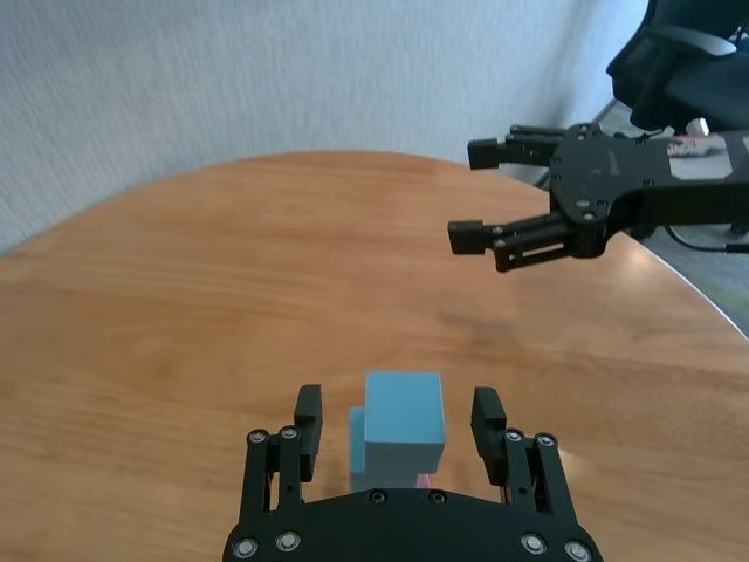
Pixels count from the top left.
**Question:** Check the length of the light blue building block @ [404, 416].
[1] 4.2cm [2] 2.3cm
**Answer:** 1

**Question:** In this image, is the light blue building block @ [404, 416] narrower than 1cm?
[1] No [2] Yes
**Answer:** 1

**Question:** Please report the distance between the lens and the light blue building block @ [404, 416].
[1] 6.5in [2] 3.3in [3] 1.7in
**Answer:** 1

